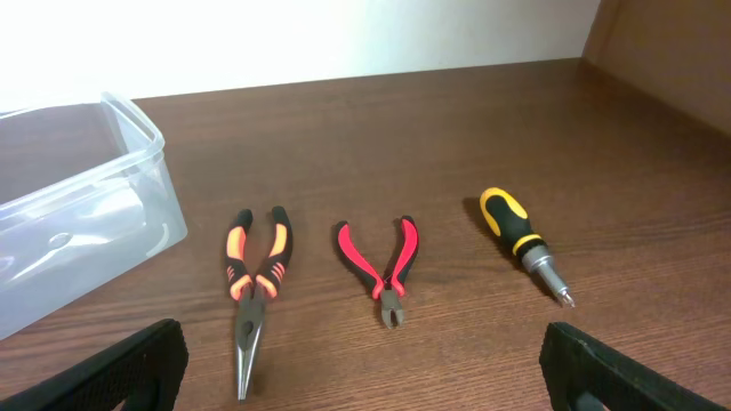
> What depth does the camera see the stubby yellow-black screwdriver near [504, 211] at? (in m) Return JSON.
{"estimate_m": 0.314}
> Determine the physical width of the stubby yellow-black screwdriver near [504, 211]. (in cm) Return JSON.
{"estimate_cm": 2.3}
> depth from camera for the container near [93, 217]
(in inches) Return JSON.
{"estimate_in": 9.9}
